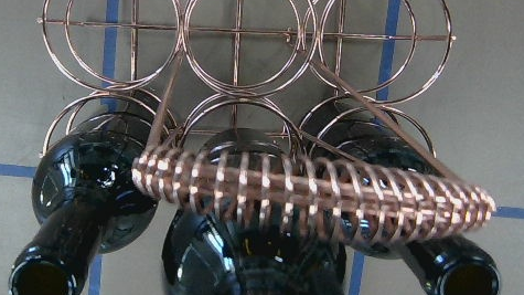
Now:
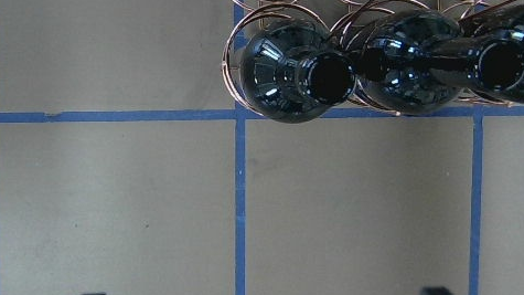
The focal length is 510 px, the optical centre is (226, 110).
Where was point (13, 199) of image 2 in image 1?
out of view
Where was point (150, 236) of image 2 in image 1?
out of view
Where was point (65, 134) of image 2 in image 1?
out of view
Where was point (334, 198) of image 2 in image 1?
hidden
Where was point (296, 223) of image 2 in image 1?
out of view
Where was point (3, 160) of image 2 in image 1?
out of view
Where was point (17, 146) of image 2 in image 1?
out of view
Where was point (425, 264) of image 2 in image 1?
out of view
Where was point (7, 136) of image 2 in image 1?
out of view
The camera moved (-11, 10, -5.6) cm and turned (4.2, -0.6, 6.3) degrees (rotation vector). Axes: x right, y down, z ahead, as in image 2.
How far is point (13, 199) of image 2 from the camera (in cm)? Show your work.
Match in image 1: out of view, so can't triangulate
Depth ≈ 49.9 cm
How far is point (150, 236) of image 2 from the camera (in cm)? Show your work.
Match in image 1: out of view, so can't triangulate
Depth ≈ 50.6 cm
